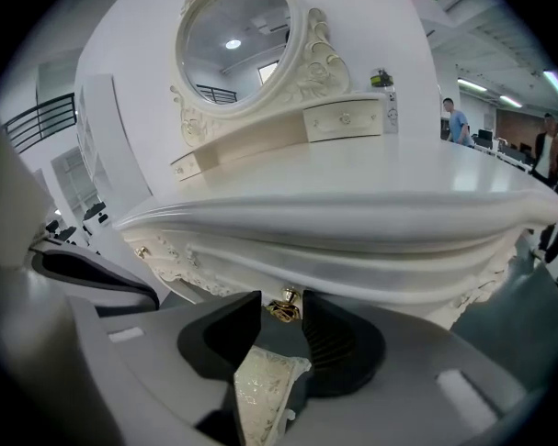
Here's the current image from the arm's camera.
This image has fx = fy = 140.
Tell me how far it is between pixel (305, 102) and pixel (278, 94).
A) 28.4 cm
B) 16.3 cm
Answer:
B)
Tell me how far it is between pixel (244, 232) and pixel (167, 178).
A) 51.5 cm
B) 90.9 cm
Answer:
B)
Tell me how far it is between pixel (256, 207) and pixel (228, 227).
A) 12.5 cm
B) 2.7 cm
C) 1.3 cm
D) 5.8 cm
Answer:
B)
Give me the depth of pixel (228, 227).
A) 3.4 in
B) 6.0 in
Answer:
A)
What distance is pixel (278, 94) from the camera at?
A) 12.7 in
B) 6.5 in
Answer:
A)
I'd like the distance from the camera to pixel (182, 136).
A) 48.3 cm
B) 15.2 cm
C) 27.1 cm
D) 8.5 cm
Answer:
A)
